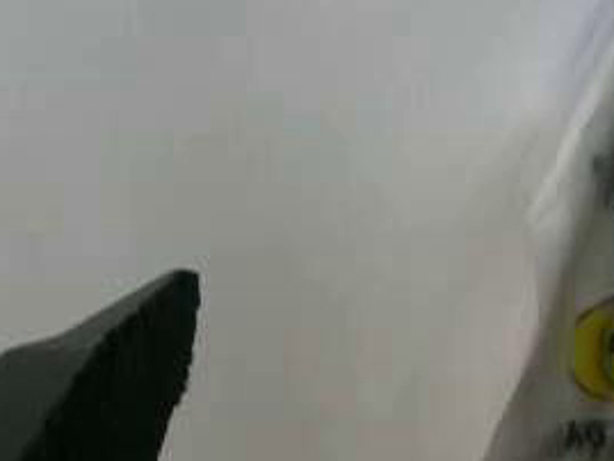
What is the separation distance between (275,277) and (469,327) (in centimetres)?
12.5

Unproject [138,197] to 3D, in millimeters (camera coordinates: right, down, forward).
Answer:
(-96, -14, 460)

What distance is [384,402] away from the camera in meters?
0.47

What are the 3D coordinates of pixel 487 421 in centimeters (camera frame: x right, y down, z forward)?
(12.0, 9.4, 47.3)

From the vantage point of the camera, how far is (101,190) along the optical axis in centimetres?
46.0

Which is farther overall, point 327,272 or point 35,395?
point 327,272

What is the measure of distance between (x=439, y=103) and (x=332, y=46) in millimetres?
69

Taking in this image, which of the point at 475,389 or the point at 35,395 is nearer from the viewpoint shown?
the point at 35,395

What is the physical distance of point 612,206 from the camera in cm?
44.3

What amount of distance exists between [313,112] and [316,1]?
48 millimetres

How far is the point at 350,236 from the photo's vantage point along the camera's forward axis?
46.0 centimetres

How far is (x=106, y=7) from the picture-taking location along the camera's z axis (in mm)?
447

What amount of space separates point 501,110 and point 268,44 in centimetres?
14.3

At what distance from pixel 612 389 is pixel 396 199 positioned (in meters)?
0.17

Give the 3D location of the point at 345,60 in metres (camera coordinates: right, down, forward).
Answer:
(0.025, -0.075, 0.447)

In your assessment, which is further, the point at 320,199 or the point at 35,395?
the point at 320,199

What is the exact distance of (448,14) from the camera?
0.44 meters

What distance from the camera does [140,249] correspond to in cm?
46.4

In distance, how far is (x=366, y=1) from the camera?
443 mm

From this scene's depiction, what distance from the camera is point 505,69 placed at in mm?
445

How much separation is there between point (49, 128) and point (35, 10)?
49 millimetres
